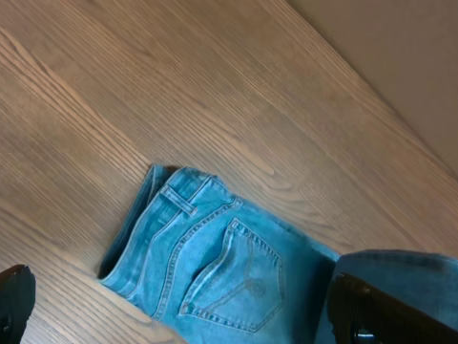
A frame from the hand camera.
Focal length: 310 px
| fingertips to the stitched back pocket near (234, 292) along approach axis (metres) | 0.243 |
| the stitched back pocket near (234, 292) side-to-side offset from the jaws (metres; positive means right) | 0.071 |
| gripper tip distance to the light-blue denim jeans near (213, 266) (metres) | 0.347 |
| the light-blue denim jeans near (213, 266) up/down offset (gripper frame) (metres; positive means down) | 0.231 |
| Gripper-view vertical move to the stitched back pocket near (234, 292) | down |
